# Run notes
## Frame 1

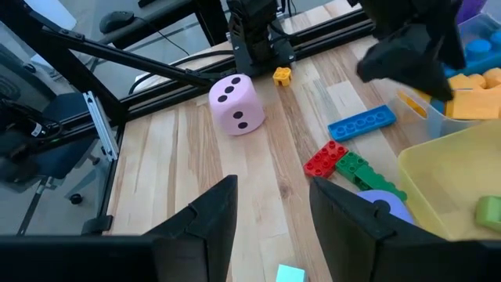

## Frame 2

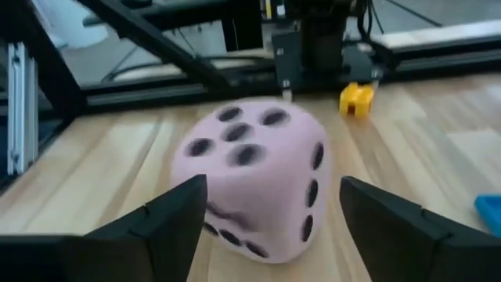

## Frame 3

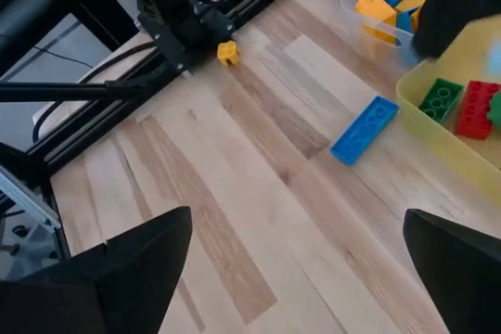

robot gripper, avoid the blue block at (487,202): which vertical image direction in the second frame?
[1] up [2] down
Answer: [1] up
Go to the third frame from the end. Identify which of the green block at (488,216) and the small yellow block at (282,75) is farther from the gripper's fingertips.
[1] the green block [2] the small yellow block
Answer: [2] the small yellow block
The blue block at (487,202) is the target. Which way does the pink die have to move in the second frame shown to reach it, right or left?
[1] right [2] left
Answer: [1] right
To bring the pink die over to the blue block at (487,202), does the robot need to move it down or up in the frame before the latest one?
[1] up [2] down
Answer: [2] down
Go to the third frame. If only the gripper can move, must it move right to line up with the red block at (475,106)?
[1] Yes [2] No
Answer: [1] Yes
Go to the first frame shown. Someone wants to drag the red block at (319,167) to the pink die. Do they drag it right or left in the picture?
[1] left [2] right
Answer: [1] left
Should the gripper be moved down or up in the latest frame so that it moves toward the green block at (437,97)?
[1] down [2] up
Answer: [2] up
